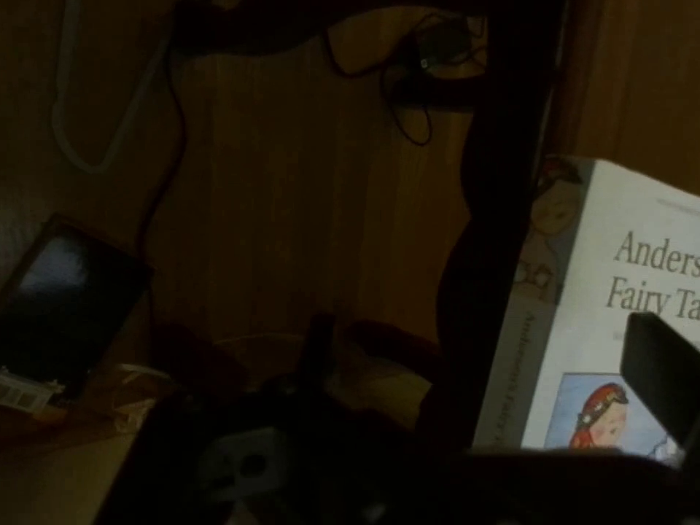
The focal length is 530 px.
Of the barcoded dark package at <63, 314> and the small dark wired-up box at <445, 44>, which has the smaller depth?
barcoded dark package

